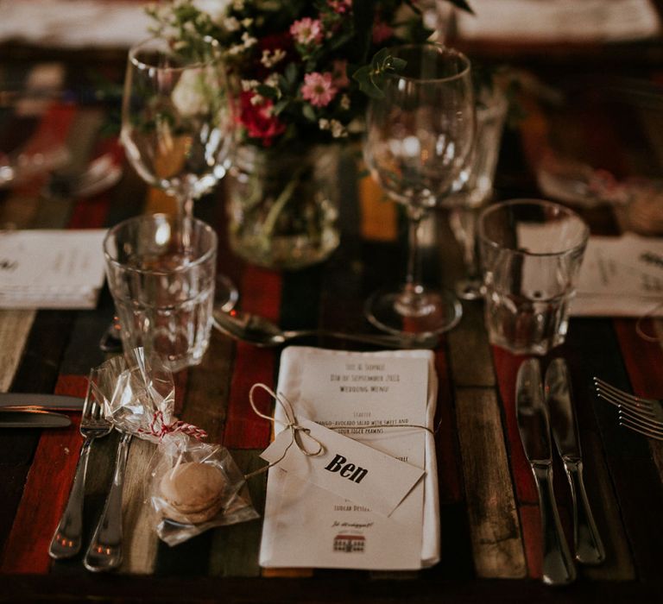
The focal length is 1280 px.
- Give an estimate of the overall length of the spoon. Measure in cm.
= 16
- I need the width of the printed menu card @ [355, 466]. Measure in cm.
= 11
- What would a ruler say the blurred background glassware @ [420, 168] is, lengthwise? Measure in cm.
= 21
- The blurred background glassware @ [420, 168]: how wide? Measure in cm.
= 7
